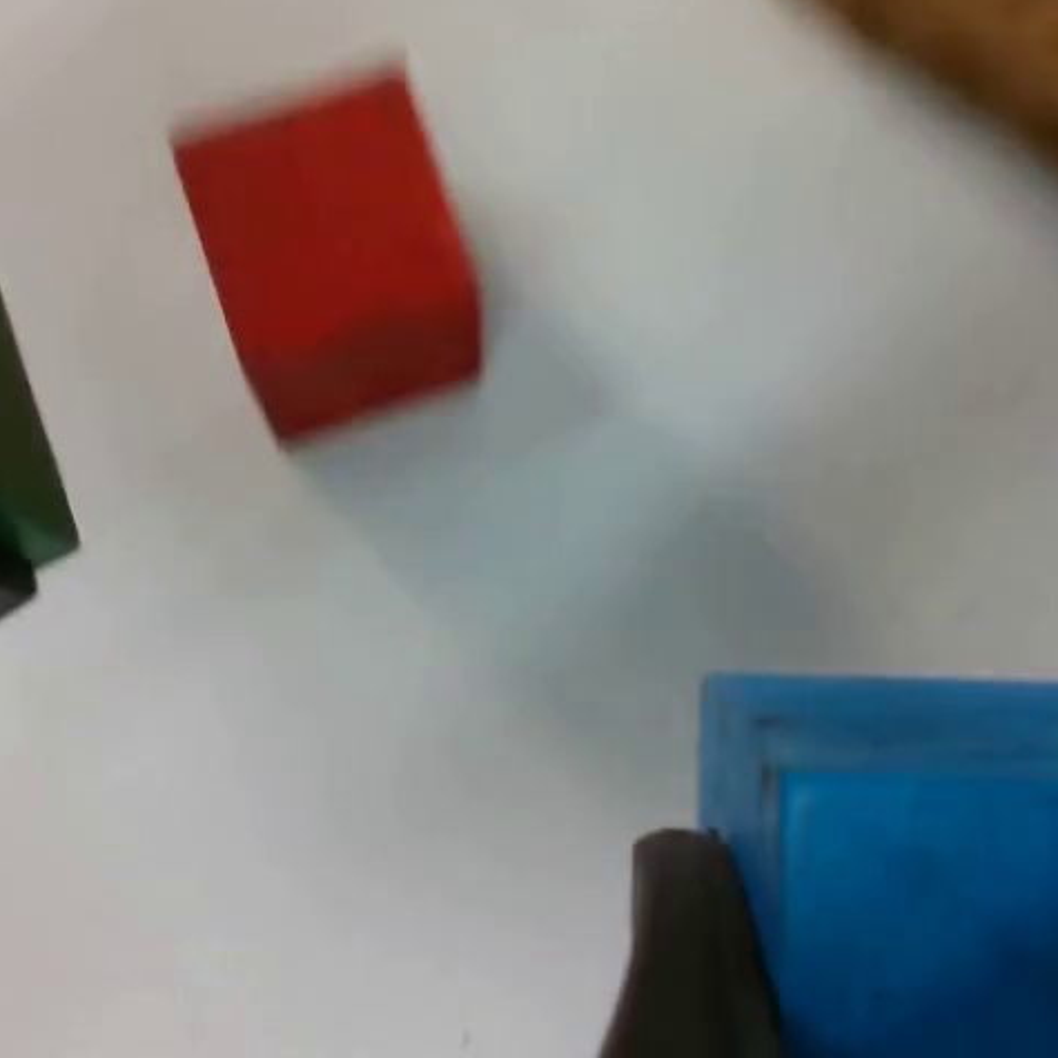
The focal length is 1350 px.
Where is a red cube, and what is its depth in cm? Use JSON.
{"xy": [344, 272], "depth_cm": 28.4}
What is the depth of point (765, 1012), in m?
0.087
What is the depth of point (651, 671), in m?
0.316
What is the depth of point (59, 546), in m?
0.190
